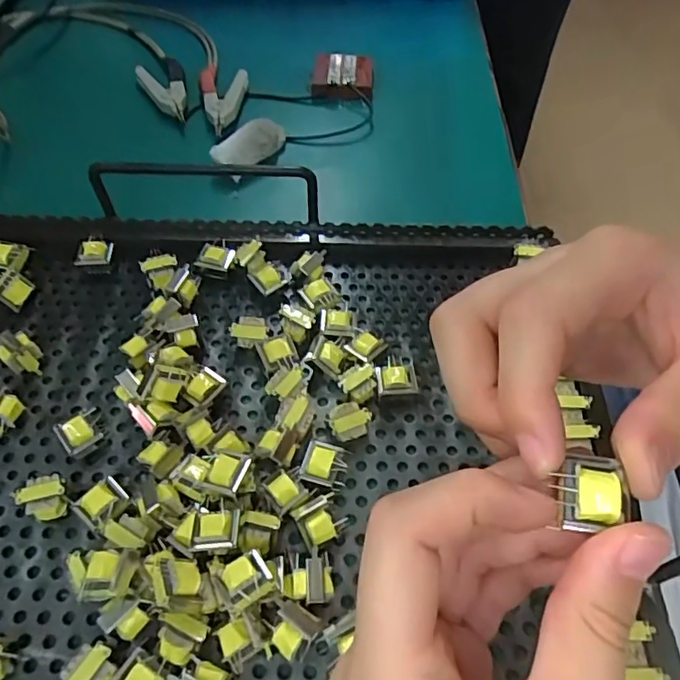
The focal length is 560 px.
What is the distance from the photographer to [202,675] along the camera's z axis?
8.05 inches

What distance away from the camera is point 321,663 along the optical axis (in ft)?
0.73

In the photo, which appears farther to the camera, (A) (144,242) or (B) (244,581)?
(A) (144,242)

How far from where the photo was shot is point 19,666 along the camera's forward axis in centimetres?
22.0

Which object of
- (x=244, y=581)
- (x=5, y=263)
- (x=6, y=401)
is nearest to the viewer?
(x=244, y=581)

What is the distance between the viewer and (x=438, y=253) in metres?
0.34

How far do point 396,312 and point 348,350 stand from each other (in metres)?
0.05

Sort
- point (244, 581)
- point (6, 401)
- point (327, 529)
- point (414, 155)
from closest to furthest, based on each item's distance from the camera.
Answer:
point (244, 581), point (327, 529), point (6, 401), point (414, 155)

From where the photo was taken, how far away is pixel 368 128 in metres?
0.43

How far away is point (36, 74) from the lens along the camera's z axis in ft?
1.62

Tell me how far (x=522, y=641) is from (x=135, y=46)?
544 mm

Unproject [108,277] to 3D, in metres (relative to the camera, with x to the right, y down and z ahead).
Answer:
(-0.139, -0.038, 0.336)

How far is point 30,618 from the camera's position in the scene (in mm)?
230

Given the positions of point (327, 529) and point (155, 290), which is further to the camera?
point (155, 290)

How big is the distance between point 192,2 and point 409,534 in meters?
0.58

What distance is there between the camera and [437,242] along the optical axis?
34.3cm

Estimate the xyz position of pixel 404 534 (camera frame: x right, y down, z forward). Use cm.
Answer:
(1.6, 4.7, 13.5)

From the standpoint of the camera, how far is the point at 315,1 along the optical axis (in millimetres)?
571

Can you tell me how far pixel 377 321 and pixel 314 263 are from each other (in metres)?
0.05

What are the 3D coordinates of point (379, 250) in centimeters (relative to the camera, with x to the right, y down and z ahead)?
(2.4, -5.5, 34.2)

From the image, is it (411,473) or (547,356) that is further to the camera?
(411,473)

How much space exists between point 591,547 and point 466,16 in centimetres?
57.0

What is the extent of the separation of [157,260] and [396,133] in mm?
462
